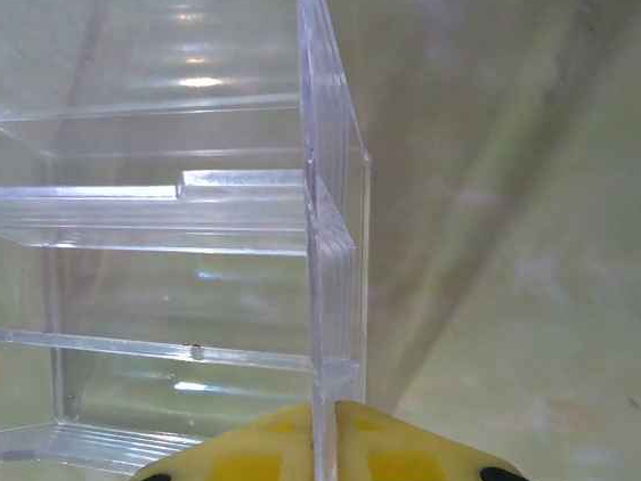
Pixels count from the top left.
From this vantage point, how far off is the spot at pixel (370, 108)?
124 mm
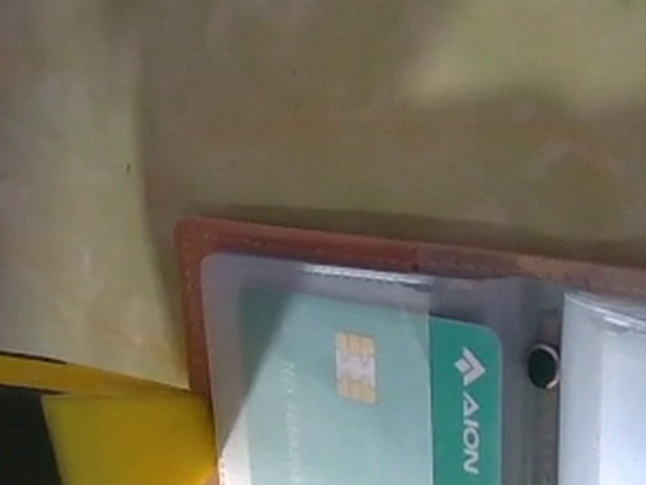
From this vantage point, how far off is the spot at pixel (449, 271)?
133 mm
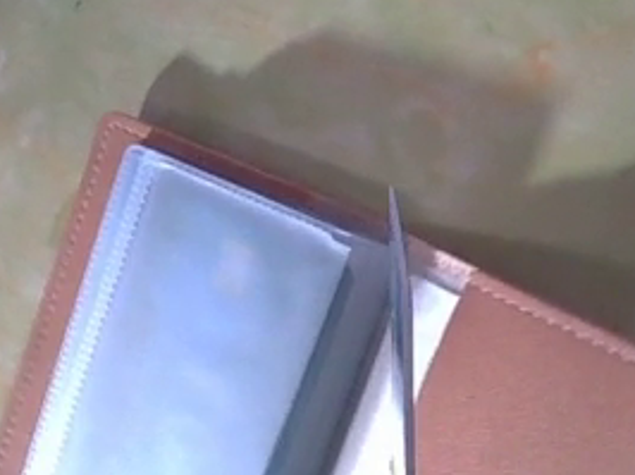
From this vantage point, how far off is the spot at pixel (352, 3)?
199 mm
